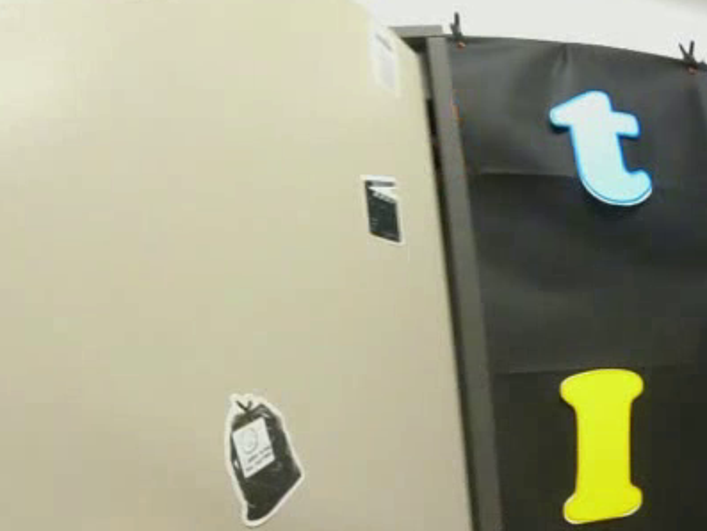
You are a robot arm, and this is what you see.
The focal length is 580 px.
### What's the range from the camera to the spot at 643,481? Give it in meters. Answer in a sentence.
The z-distance from the camera to the spot at 643,481 is 0.907 m.

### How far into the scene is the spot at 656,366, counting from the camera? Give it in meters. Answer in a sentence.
Measured from the camera, the spot at 656,366 is 0.966 m away.

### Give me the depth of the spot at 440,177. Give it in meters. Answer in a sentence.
The z-distance from the camera to the spot at 440,177 is 0.450 m.

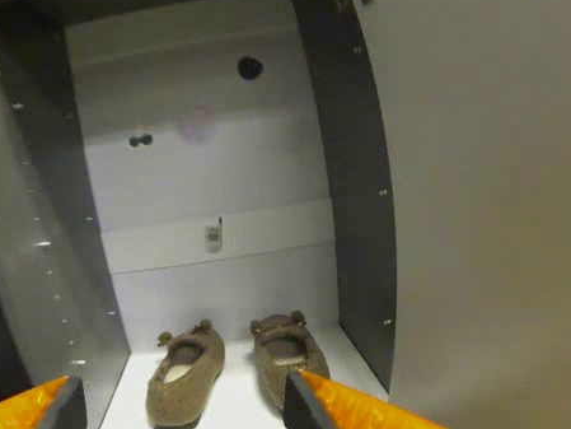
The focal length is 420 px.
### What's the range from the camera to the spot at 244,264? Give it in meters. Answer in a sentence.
The z-distance from the camera to the spot at 244,264 is 0.628 m.

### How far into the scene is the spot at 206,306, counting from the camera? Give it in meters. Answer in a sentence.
Measured from the camera, the spot at 206,306 is 0.630 m away.

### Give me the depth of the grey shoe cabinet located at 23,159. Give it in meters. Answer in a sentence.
The z-distance from the camera to the grey shoe cabinet located at 23,159 is 0.354 m.

